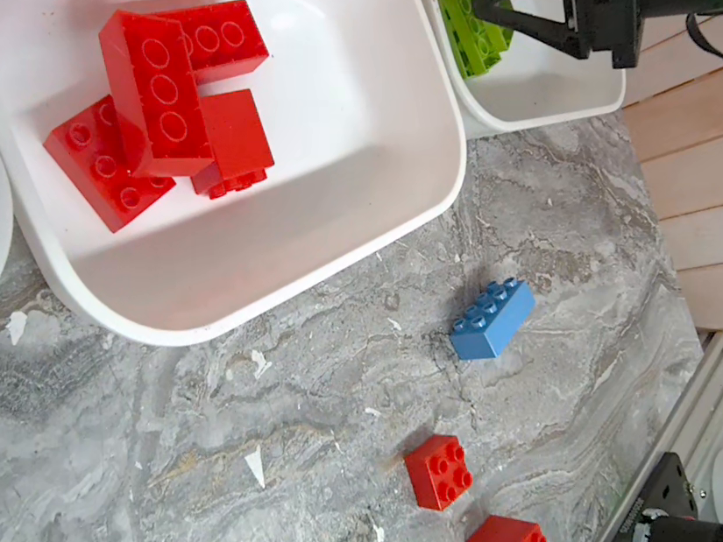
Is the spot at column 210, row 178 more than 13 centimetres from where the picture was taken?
Yes.
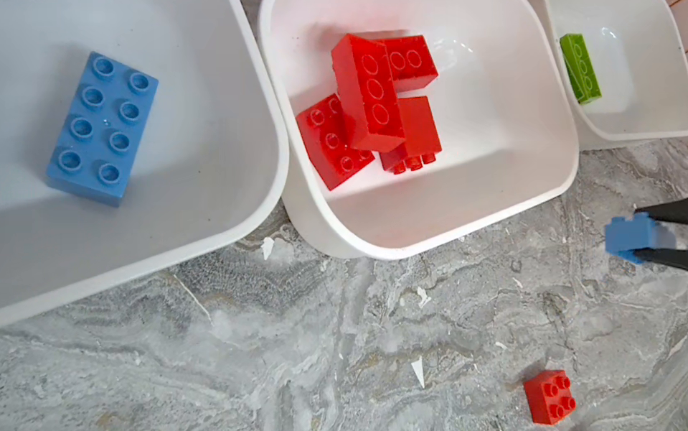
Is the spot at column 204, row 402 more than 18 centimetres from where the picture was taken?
Yes.
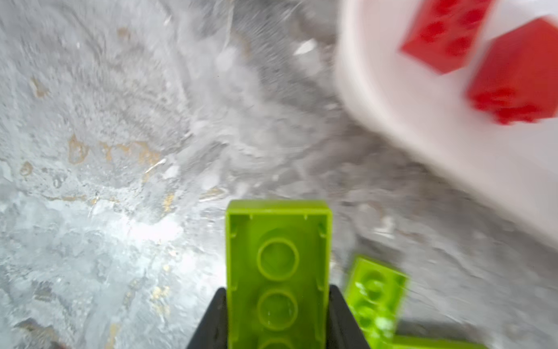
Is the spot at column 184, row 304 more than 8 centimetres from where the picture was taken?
Yes.
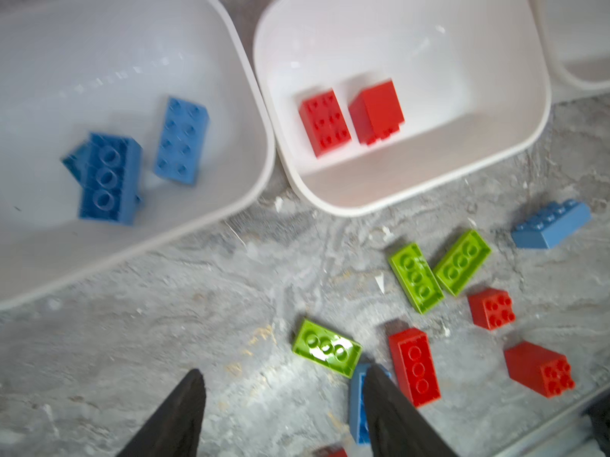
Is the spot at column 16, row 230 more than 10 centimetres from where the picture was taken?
Yes.
